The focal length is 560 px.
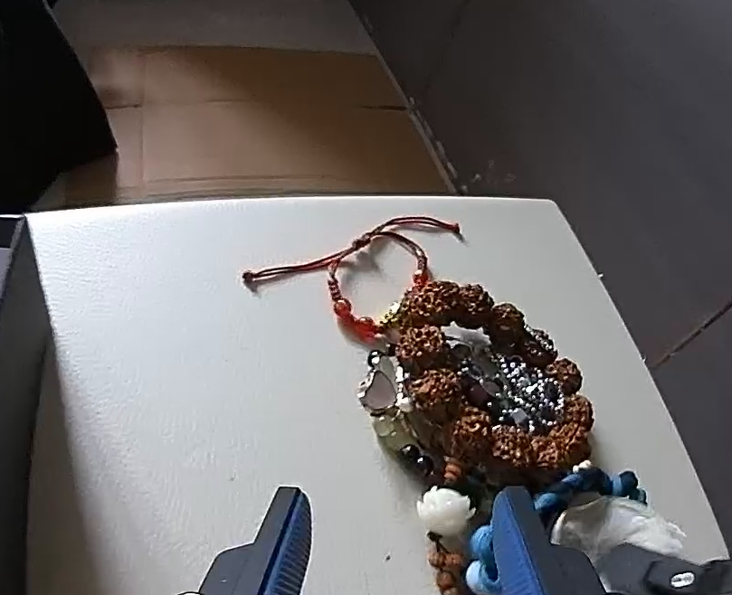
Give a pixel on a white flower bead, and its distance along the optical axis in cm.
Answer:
[444,507], 17.8 cm

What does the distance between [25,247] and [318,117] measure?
96.6 centimetres

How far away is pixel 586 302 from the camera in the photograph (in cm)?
28.0

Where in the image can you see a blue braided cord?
[584,486]

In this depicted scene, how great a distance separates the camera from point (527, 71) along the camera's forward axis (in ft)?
2.680

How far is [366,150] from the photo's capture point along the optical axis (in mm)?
1029

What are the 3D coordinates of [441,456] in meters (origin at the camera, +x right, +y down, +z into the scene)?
(0.027, 0.057, 0.194)

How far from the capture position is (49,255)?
210 millimetres

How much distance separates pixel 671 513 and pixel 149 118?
0.996 meters

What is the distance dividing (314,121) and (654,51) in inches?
25.38

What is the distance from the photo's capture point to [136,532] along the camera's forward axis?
0.160 m

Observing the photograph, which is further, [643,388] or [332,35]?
[332,35]

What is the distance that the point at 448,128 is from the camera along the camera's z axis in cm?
103.9

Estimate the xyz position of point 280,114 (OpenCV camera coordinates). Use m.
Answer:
(-0.165, -0.355, 1.028)

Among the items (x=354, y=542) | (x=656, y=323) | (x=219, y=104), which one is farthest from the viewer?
(x=219, y=104)

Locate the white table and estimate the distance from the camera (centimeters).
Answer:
(211, 381), 20.0 centimeters

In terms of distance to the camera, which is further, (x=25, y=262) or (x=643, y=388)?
(x=643, y=388)

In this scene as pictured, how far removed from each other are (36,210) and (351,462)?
0.775 m

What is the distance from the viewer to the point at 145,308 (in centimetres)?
21.0

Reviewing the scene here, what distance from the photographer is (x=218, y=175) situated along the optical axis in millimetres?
888
